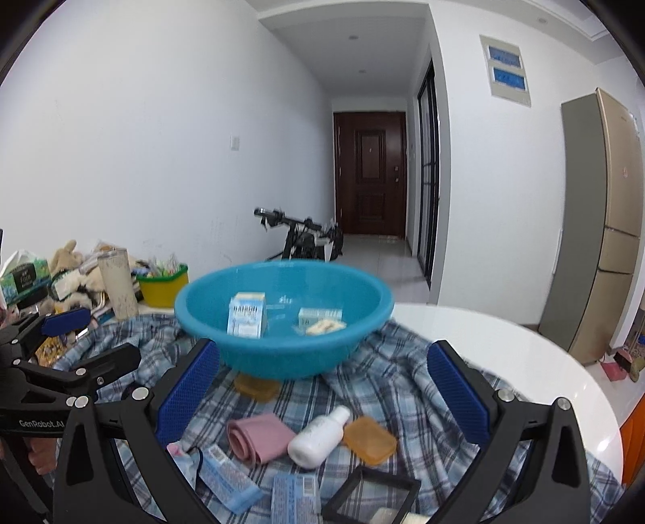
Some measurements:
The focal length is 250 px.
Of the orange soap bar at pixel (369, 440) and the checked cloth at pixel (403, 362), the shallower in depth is the orange soap bar.
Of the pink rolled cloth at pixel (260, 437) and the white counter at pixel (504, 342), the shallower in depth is the pink rolled cloth.
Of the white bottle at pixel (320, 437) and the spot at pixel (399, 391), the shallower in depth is the white bottle at pixel (320, 437).
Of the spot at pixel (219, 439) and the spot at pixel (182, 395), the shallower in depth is the spot at pixel (182, 395).
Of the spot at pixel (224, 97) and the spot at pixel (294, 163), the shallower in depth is the spot at pixel (224, 97).
